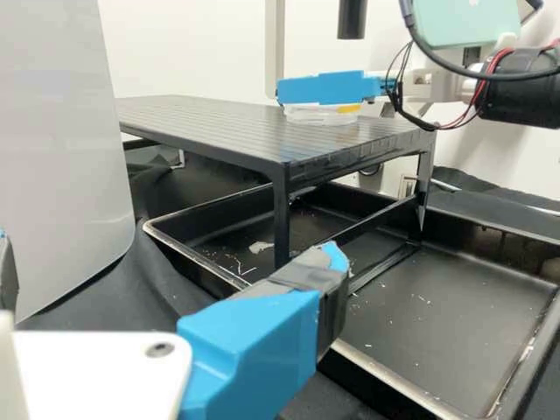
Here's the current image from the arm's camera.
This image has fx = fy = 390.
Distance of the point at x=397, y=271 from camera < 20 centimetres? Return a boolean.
False
